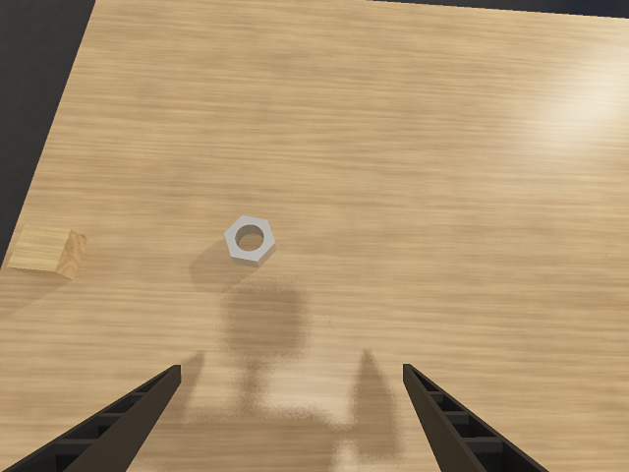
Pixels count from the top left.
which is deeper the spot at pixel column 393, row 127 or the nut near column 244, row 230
spot at pixel column 393, row 127

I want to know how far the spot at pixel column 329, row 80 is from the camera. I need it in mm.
331

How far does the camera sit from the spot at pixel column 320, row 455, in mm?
217

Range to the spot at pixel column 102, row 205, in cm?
27.0

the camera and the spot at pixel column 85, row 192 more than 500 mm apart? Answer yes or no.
no

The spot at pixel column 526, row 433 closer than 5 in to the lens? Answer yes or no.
no

